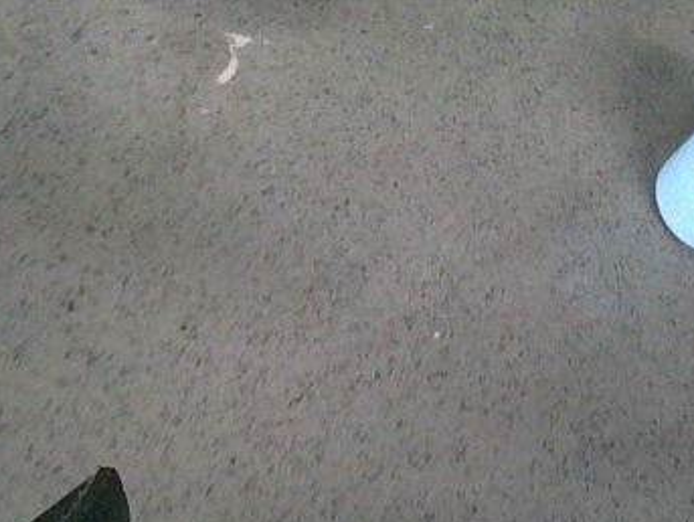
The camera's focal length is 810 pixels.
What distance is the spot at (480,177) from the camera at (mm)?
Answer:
Around 388 millimetres.
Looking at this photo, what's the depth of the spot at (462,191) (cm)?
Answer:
Around 38.1 centimetres.
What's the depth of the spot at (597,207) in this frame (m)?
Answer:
Somewhere near 0.402 metres.
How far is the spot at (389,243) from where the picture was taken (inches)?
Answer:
Depth: 14.1 inches.
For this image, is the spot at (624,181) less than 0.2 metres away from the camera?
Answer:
no
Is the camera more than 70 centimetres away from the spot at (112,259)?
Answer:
no
